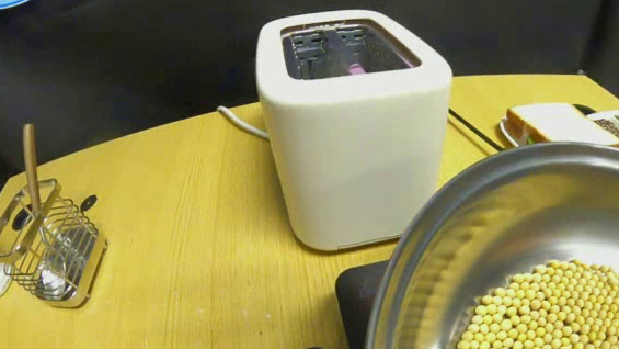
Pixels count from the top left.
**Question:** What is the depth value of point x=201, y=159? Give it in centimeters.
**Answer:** 43.9

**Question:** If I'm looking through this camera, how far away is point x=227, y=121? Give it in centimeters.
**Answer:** 50.5

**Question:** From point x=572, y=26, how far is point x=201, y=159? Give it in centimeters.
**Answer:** 86.6

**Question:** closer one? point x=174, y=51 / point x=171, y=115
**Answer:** point x=174, y=51

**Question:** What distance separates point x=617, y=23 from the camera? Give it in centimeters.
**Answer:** 57.0

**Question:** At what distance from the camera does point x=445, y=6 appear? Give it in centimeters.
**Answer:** 54.9

